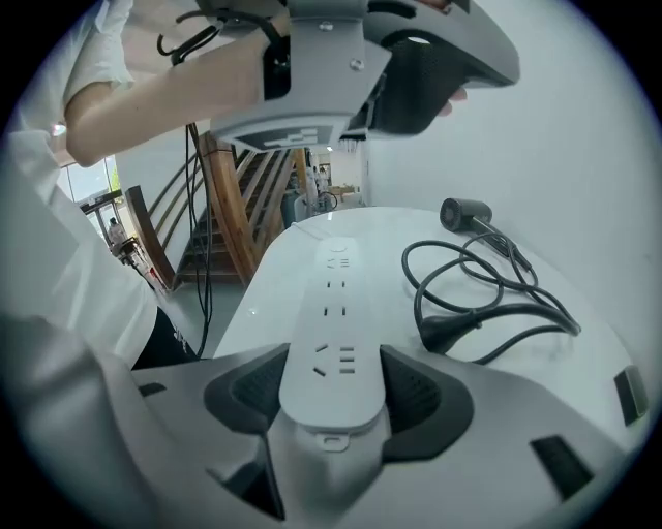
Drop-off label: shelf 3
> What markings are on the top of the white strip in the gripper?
It has several groups of dark, narrow socket slots along its length.
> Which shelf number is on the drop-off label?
Shelf 3
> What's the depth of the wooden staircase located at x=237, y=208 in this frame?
Depth: 90.4 centimeters.
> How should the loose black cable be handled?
Hold it by the plug and avoid kinking or pulling hard on the cord.
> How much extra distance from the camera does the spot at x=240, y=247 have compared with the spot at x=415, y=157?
20.7 centimeters behind.
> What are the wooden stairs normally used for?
They are used for walking between different floor levels.
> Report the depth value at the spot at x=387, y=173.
I'd estimate 147.7 centimeters.
